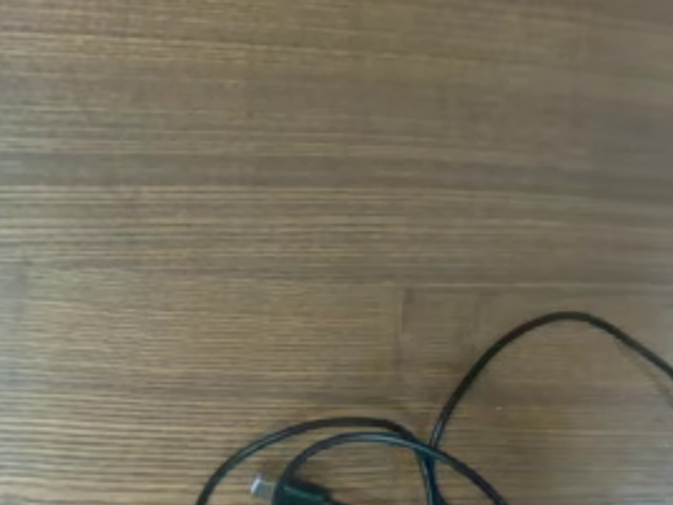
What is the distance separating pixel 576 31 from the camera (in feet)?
1.395

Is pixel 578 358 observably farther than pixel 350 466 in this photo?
Yes

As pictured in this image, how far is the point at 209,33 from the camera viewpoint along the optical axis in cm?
36.7

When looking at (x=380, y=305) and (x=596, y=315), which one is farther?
(x=596, y=315)

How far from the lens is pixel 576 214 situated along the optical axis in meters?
0.406

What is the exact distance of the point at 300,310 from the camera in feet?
1.169

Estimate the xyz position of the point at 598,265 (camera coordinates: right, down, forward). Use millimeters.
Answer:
(126, 6, 405)

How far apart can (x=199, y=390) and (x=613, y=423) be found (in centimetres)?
19.7

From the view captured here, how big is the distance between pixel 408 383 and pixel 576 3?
0.215m

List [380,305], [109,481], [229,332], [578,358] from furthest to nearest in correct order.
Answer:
[578,358] → [380,305] → [229,332] → [109,481]

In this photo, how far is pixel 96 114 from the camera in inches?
13.57

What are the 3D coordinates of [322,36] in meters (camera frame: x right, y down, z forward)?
(-0.007, -0.100, 0.383)

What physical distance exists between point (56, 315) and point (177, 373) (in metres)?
0.055

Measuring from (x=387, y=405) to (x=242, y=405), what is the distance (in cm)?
6.5

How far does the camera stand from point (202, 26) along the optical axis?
36.6 cm

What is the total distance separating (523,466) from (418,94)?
17.9 centimetres

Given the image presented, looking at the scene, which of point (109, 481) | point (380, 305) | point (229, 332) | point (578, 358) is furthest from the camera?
point (578, 358)

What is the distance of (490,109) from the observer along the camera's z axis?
40.2cm

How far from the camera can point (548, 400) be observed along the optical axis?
1.261 ft

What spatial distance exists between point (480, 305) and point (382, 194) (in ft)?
0.224

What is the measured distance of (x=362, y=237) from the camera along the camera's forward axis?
371 mm

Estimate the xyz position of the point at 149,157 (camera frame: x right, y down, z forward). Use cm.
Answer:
(-8.1, -4.1, 34.8)
